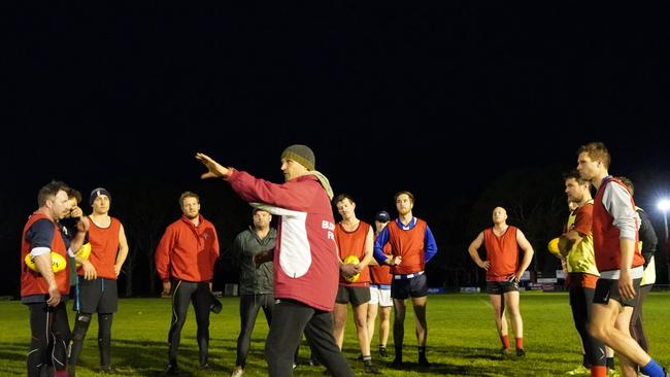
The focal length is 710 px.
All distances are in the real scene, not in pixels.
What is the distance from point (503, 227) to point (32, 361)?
768 centimetres

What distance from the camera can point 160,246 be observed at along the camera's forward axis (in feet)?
33.4

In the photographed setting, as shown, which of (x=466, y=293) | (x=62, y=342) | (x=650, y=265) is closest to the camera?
(x=62, y=342)

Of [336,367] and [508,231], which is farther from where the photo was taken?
[508,231]

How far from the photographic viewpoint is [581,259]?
850 centimetres

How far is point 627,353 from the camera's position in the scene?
645 cm

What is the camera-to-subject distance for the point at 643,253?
24.1ft

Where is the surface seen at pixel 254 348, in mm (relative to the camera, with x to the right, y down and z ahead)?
(-1465, 2902, 12922)

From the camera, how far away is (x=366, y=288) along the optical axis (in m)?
10.2

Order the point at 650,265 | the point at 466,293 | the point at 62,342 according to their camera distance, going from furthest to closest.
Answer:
1. the point at 466,293
2. the point at 650,265
3. the point at 62,342

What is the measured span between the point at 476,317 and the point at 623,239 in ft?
50.9

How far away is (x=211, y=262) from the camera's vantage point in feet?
33.6

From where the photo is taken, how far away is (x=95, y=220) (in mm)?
9859

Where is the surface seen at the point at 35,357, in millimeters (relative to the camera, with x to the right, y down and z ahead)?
(-2908, 1646, 6930)

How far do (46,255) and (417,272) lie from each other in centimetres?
555

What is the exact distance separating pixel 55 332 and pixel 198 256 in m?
3.19

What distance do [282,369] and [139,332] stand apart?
499 inches

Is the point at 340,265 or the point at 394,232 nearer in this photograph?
the point at 340,265

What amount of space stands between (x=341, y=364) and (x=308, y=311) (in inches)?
21.3

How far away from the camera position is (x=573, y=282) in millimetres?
8508

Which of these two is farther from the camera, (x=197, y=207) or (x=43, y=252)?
(x=197, y=207)

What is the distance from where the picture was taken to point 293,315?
5605 millimetres

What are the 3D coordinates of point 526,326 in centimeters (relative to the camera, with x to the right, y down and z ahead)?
(479, 345, 1788)
